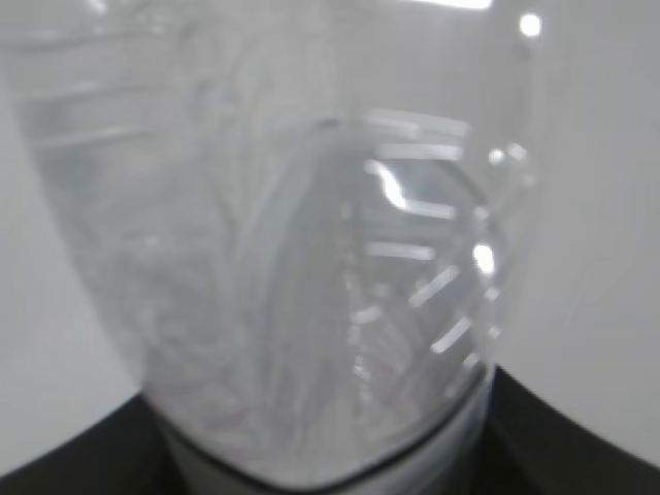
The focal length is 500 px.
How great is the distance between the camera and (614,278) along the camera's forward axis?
290 mm

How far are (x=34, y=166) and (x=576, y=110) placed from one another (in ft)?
1.185

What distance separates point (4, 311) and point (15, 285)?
18 millimetres

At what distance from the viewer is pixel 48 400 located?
33.3 centimetres

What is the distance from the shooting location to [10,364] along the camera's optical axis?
0.992 ft

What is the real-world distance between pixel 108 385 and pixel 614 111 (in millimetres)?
407

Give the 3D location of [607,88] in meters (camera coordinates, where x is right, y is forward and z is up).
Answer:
(0.186, 0.345, 0.095)

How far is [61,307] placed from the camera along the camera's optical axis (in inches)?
13.77

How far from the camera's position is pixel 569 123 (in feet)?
1.127

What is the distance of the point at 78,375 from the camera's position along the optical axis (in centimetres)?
36.6

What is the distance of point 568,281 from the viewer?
29.8 centimetres

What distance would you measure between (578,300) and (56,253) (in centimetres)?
33.4

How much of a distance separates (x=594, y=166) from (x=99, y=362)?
1.230 ft

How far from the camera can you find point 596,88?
0.348m

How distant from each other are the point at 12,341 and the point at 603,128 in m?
0.392

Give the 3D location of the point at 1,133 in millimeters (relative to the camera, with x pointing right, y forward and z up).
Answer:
(-197, 304, 57)

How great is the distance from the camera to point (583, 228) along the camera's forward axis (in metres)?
0.308

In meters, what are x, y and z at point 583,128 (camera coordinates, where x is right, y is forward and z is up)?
(0.166, 0.338, 0.067)
